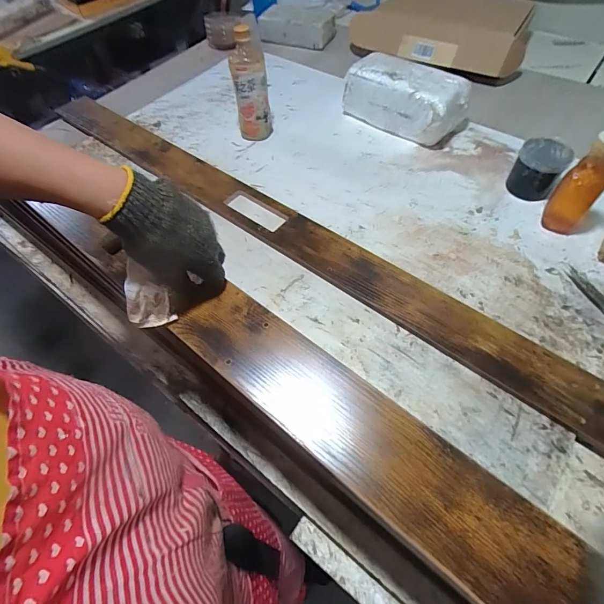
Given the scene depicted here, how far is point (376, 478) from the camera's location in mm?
303

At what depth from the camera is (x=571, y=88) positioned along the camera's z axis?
84.8 centimetres

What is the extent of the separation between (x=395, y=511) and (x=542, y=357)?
1.088 feet

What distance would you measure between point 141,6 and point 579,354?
223.7 cm

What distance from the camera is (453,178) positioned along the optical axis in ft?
2.345

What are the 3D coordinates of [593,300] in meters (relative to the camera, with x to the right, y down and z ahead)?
(0.438, -0.002, 0.547)

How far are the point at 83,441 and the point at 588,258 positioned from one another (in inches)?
28.45

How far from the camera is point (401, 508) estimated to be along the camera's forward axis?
290 mm

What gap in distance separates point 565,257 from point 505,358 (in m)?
0.242

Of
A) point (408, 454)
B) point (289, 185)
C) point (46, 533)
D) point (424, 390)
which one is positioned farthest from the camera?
point (289, 185)

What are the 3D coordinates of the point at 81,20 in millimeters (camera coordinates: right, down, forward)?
(-885, -1130, 1460)

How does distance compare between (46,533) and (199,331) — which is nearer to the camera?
(46,533)

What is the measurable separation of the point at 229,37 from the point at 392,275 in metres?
0.953

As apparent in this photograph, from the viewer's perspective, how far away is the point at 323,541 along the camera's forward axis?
15.88 inches

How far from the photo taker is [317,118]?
862 millimetres

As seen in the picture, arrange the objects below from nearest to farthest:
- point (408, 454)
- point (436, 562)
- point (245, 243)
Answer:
point (436, 562)
point (408, 454)
point (245, 243)

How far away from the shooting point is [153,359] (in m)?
0.524

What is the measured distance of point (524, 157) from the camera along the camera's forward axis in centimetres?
63.4

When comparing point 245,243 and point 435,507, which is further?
point 245,243

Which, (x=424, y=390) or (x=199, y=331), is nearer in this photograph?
(x=199, y=331)

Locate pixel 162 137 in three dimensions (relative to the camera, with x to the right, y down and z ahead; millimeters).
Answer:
(-329, -389, 862)

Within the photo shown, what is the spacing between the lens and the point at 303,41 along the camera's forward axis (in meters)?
1.067

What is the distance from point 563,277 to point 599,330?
3.82 inches
